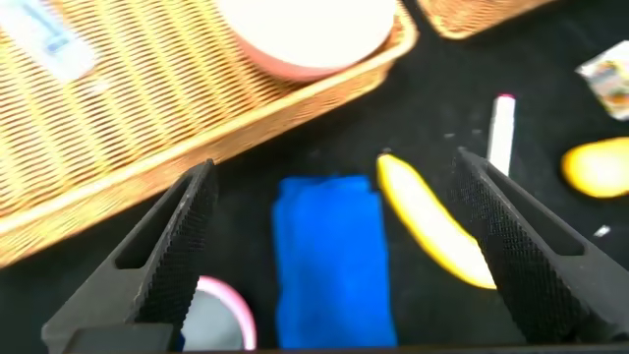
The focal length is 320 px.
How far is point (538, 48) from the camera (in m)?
0.400
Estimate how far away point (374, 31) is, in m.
0.262
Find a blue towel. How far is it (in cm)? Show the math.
Location: (331, 258)
Opposite edges: (277, 264), (387, 259)
Span in the image = sqrt((387 - 277)**2 + (264 - 259)**2) = 110 px
Physical span ~ 9.4 cm
Depth = focal length * physical span / span in the image = 320 * 9.4 / 110 = 27.3 cm
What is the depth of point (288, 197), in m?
0.270
